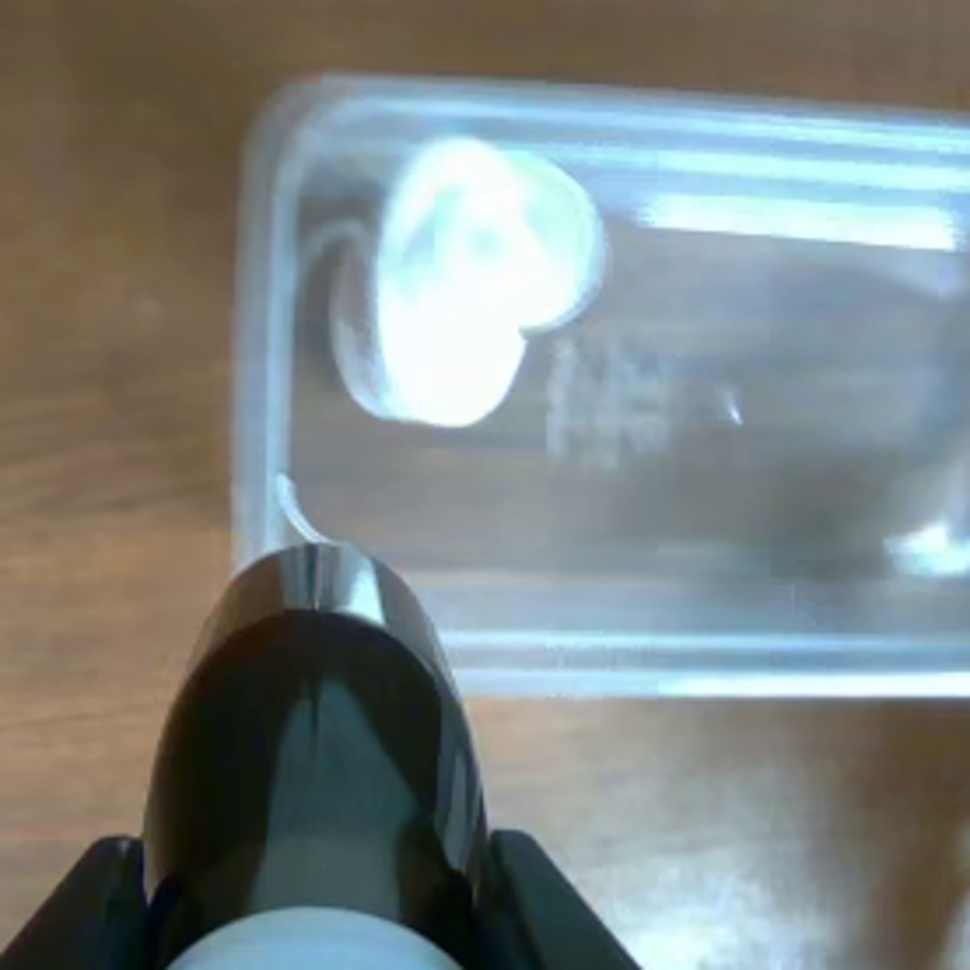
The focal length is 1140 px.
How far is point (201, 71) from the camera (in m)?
0.33
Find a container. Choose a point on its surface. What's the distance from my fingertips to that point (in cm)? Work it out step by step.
Where the fingertips would meet: pixel (314, 895), depth: about 9.5 cm
Container: pixel (800, 400), depth: about 36.7 cm
Ahead = object depth - fingertip depth = 36.7 - 9.5 = 27.2 cm
Right of the fingertips: about 15.5 cm
Down from the fingertips: about -6.3 cm
Total distance = sqrt(ahead^2 + right^2 + down^2) = sqrt(27.2^2 + 15.5^2 + (-6.3)^2) = 31.9 cm
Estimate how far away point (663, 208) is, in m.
0.35
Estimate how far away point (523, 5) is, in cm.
34.2
